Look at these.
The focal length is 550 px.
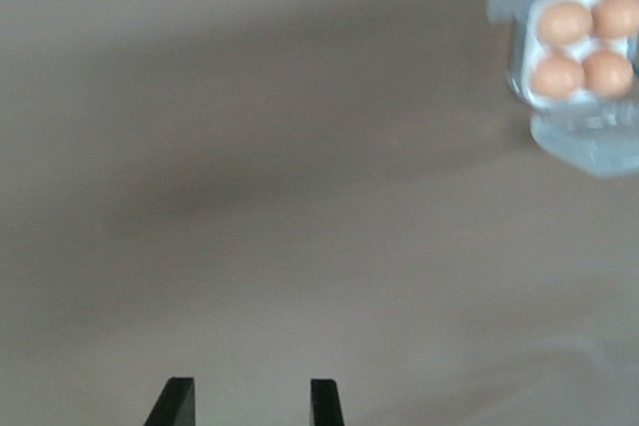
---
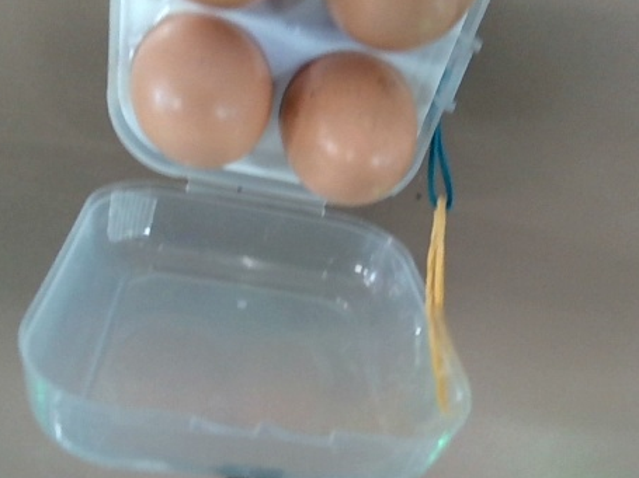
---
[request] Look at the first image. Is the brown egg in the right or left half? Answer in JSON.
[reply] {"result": "right"}
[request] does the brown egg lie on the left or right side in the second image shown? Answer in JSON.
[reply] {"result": "left"}
